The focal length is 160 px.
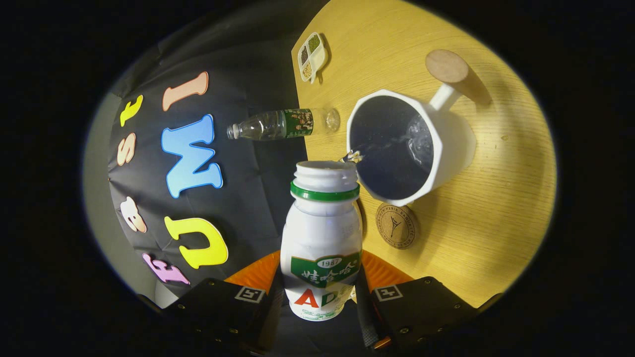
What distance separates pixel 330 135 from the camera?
358 mm

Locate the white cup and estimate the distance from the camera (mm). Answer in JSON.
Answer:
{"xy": [446, 144], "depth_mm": 61}

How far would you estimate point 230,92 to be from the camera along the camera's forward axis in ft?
1.645

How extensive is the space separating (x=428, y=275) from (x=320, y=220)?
0.251 metres

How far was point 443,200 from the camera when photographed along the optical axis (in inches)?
6.11

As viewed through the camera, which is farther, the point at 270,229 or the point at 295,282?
the point at 270,229

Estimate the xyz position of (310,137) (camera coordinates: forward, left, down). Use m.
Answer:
(0.460, 0.034, -0.162)

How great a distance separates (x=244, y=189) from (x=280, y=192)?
0.469 ft

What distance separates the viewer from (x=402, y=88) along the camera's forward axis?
0.152m

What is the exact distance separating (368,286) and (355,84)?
30.3 centimetres

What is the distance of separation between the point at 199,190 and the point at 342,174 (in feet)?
2.198

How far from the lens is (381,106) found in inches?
3.64

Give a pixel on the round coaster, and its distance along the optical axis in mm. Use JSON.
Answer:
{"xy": [396, 226], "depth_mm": 237}

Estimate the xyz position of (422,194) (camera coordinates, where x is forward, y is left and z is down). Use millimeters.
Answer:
(76, -54, 6)

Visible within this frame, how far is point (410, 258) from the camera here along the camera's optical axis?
225mm

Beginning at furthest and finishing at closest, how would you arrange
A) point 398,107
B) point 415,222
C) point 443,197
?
point 415,222, point 443,197, point 398,107

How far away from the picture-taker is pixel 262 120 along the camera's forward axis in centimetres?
23.8

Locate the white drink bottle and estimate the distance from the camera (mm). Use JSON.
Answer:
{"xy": [321, 248], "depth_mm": 86}

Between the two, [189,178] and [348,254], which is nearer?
[348,254]

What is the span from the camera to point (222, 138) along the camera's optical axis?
1.733 feet
